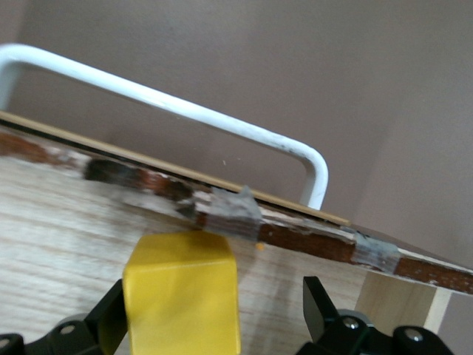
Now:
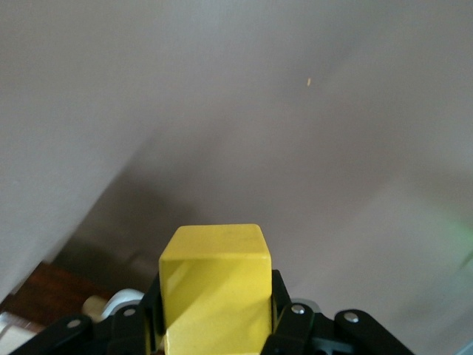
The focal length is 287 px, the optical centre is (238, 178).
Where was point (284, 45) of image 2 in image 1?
out of view
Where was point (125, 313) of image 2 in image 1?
on the gripper
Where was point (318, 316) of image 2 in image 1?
on the gripper
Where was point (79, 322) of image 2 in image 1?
on the gripper
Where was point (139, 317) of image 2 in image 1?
on the gripper
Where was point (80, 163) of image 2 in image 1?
out of view
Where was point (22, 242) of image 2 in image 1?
out of view
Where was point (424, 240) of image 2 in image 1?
out of view
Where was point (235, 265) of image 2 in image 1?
moved
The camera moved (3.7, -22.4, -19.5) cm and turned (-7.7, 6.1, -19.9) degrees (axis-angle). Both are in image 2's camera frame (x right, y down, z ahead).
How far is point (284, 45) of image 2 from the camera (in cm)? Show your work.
In image 1: out of view, so can't triangulate
Depth ≈ 35.5 cm
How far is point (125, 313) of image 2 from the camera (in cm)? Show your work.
In image 1: it moves with the camera, so can't triangulate
Depth ≈ 11.2 cm
